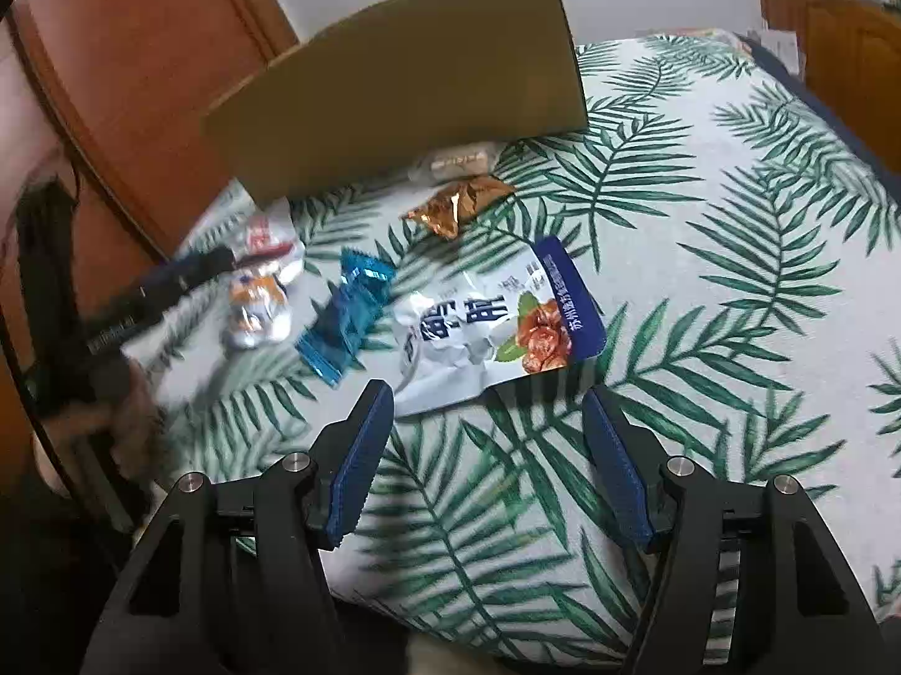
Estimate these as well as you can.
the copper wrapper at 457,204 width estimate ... 2.4 centimeters
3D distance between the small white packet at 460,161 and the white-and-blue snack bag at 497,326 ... 13.8 centimeters
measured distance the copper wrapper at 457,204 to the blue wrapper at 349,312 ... 7.9 centimeters
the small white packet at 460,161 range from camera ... 23.7 centimeters
